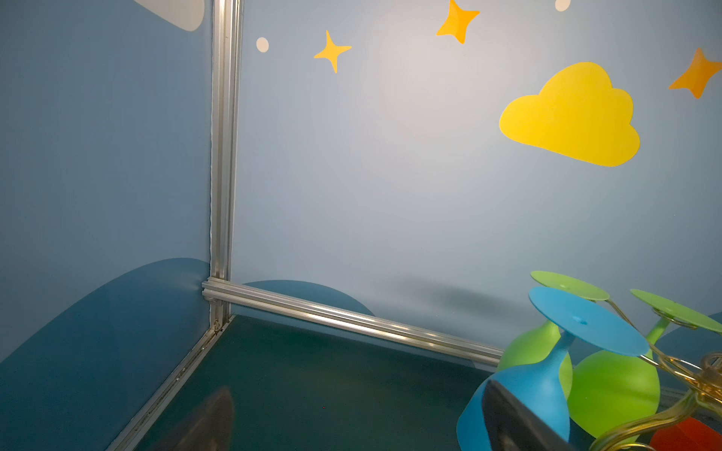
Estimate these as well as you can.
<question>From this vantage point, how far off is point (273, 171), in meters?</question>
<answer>Approximately 0.500 m.</answer>
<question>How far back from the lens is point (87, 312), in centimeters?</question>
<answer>Depth: 30.6 cm.</answer>
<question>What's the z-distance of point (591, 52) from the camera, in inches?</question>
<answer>Depth: 15.8 in.</answer>
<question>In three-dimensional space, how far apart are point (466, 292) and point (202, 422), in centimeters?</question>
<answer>approx 57.7 cm</answer>
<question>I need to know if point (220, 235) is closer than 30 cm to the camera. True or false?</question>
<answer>false</answer>
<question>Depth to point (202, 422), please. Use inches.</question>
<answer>Its depth is about 2.9 in.</answer>
